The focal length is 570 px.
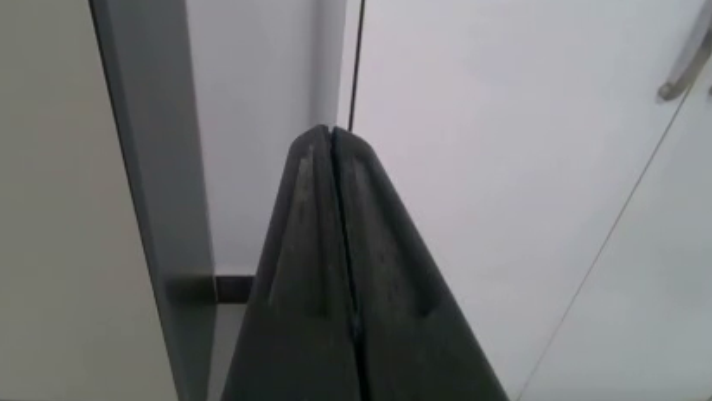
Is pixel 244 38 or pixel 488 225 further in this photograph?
pixel 244 38

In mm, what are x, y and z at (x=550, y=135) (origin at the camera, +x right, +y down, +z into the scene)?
(162, -55, 502)

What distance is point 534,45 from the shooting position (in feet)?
1.43

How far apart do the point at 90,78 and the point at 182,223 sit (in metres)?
0.31

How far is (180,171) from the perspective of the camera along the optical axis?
2.180 feet

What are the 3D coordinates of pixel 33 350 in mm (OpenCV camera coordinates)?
(-385, 180, 639)

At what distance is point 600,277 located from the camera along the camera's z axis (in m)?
0.66

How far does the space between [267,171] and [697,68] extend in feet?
1.86

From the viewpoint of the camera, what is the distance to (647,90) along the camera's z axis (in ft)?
1.58

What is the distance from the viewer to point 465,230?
1.882 feet

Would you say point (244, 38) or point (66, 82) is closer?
point (66, 82)

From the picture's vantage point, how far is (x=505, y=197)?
54.9cm

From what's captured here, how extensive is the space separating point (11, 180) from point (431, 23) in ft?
1.23

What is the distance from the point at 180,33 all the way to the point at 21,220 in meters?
0.28

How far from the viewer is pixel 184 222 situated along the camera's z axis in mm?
689

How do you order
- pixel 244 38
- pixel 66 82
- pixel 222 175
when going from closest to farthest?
pixel 66 82
pixel 244 38
pixel 222 175

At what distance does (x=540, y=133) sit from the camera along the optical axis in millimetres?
499

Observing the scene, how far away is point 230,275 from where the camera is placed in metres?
1.03

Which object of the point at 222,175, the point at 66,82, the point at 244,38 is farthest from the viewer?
the point at 222,175

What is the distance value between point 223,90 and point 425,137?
37.8 centimetres

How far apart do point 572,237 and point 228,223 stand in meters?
0.55

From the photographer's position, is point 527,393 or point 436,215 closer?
point 436,215

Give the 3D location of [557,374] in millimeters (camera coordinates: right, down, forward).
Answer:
(263, 230, 802)
